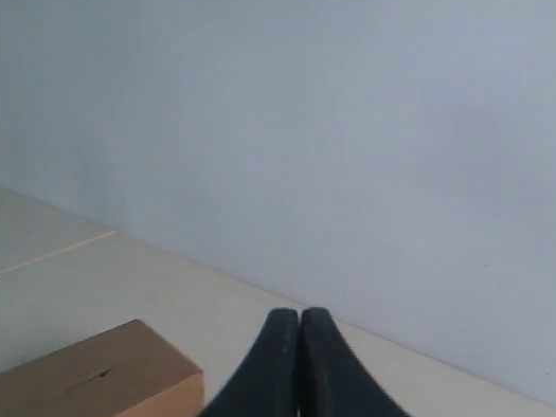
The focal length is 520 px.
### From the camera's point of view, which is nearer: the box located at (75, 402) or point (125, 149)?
The box located at (75, 402)

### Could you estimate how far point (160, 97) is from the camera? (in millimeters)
890 millimeters

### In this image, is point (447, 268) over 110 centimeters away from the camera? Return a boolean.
False

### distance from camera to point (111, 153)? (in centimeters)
102.4 centimeters

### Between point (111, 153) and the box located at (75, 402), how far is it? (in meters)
0.614 meters

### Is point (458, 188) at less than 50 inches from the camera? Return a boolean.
True

